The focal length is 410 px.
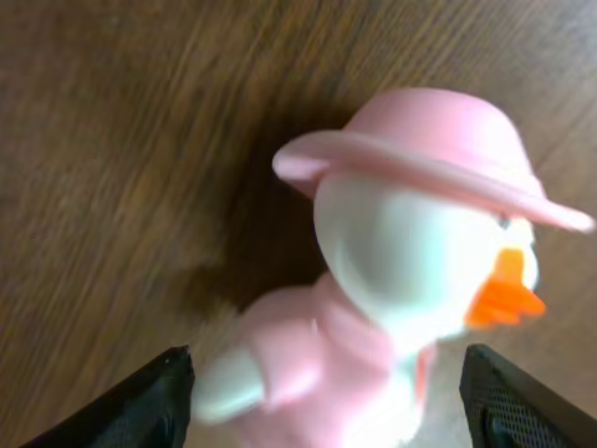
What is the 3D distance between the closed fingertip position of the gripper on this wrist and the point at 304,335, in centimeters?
1.2

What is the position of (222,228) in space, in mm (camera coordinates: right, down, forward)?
(-23, 1, 125)

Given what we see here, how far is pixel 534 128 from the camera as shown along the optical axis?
10.9 centimetres

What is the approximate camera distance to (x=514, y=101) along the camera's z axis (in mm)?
107

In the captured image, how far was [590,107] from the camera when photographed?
0.11 meters

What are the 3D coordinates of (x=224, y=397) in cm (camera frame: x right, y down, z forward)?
(-1.5, 3.6, 8.4)

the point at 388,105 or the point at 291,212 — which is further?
the point at 291,212

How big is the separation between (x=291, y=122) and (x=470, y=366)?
0.08m

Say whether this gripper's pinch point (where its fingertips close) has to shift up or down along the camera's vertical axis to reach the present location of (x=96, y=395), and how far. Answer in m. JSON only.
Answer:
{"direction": "down", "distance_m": 0.028}

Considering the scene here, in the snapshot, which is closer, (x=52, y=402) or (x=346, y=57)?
(x=346, y=57)

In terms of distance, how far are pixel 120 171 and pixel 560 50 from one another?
0.12 metres

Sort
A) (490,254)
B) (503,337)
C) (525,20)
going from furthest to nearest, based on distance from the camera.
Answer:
1. (503,337)
2. (525,20)
3. (490,254)

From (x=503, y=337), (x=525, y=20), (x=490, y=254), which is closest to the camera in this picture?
(x=490, y=254)

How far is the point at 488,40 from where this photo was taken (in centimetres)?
10.2

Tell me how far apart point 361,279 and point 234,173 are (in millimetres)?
55

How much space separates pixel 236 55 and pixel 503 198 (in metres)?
0.07

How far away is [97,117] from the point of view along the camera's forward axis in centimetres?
11.4

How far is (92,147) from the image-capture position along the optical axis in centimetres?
11.7

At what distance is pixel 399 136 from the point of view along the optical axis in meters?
0.07

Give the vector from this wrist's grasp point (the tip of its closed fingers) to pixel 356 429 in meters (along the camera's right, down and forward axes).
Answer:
(0.006, 0.012, -0.006)

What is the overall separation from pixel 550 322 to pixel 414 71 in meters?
0.10

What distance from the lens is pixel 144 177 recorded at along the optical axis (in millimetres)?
120

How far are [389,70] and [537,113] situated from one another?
4.4 cm

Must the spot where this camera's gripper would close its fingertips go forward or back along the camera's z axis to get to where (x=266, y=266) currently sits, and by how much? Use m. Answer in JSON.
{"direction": "forward", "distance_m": 0.034}

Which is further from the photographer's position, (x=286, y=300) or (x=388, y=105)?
(x=286, y=300)

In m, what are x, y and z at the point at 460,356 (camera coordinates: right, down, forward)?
(0.059, 0.048, 0.141)

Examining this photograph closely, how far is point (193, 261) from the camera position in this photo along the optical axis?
129 millimetres
